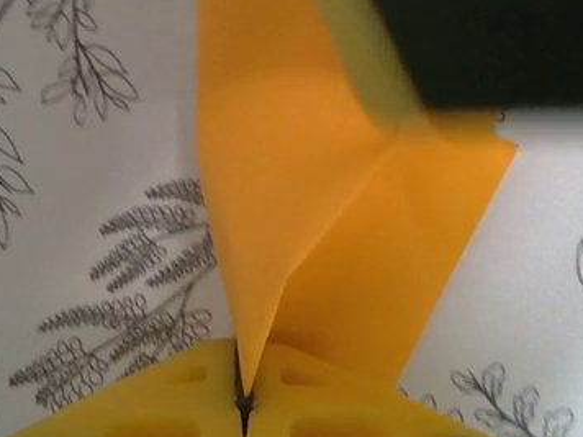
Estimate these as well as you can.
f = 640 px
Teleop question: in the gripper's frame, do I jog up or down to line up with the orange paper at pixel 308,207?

up

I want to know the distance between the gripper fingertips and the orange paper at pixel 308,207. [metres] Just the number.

0.027

